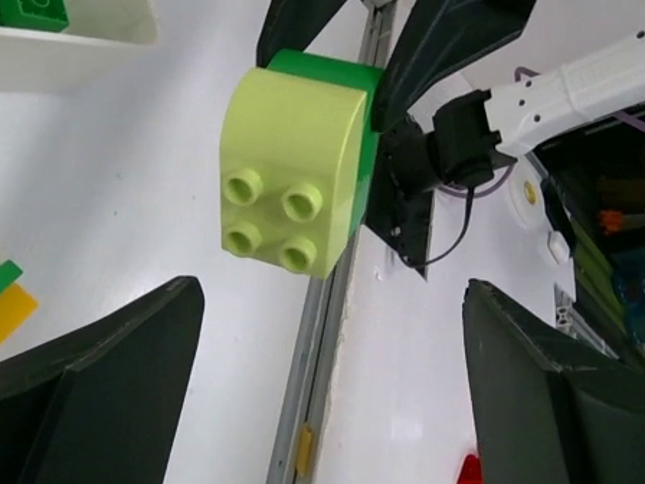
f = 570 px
To keep the green brick at (30, 0) from colliding with the lime-green studded lego at (292, 131), which sideways direction in the image should it not be moved, left or right?
right
Ranking the objects by how close they appear to the image's bottom edge, closest first, does the green brick at (30, 0) rank above the lime-green studded lego at (292, 131)?
no
If the green brick at (30, 0) and the lime-green studded lego at (292, 131) were lined up directly in front of the lens without changing how far each is from it, which would stay fully visible, the lime-green studded lego at (292, 131) or the green brick at (30, 0)?
the lime-green studded lego
In a left-right mirrored copy of the photo, which side of the lime-green studded lego at (292, 131) is the green brick at (30, 0) on, left or right?
right
If both were the same real size, which would look bigger in the photo: the lime-green studded lego at (292, 131) or the green brick at (30, 0)?
the lime-green studded lego
If the photo were rotated 90 degrees clockwise, which would be further left: the green brick at (30, 0) or the lime-green studded lego at (292, 131)?
the lime-green studded lego
